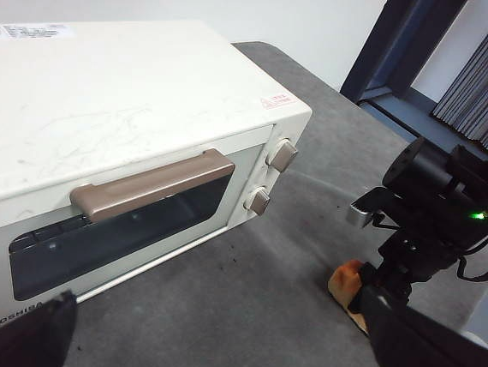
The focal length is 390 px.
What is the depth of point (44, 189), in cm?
24.4
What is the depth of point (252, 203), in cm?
48.6
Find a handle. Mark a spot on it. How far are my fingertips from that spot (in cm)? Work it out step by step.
Where the fingertips would meet: at (223, 299), depth ≈ 12.3 cm
Handle: at (154, 183), depth ≈ 28.5 cm
Forward = object depth - fingertip depth = 28.5 - 12.3 = 16.2 cm
Right of the fingertips ≈ -5.0 cm
Down from the fingertips ≈ -4.7 cm
Distance = √(forward² + right² + down²) = √(16.2² + (-5.0)² + (-4.7)²) = 17.6 cm
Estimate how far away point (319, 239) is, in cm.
59.0
